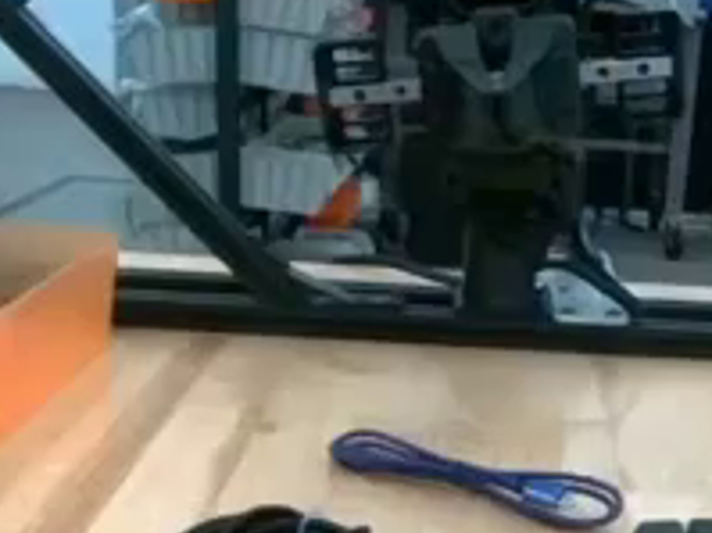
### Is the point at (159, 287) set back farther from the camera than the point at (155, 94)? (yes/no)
No

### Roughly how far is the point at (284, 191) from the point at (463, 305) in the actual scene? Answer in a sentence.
distance from the point at (284, 191) to the point at (463, 305) is roughly 210.1 cm

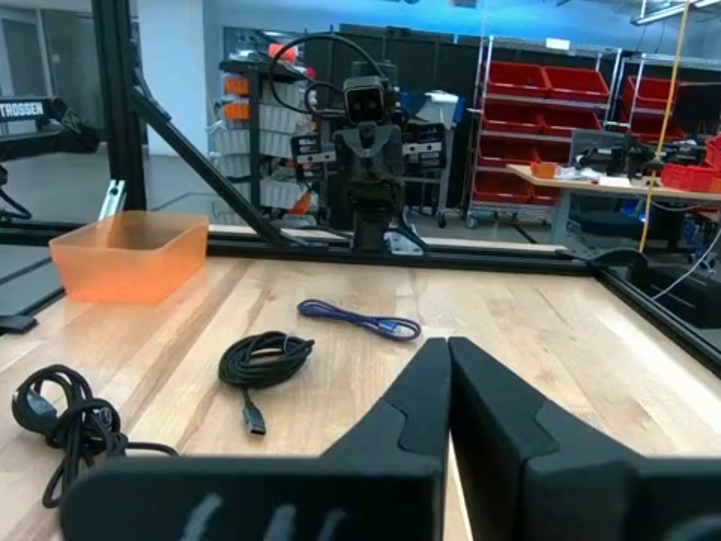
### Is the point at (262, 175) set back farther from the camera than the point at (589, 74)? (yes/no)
No

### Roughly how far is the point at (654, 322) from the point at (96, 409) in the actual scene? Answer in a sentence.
distance from the point at (654, 322) to the point at (96, 409) is roughly 59.7 cm

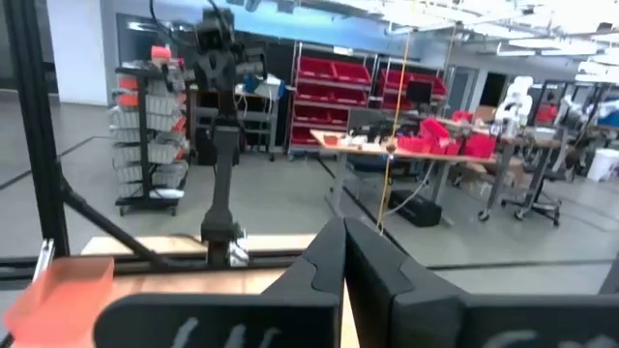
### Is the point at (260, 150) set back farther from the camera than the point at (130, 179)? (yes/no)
Yes

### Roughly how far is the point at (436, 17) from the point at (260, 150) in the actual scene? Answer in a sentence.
distance from the point at (436, 17) to the point at (260, 150) is roughly 322.1 cm

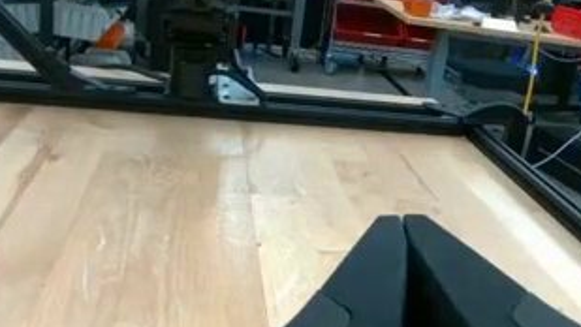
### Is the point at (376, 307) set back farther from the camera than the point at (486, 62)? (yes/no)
No

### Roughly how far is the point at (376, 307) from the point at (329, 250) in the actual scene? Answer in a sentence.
distance from the point at (376, 307) to the point at (329, 250) is roughly 41.1 cm

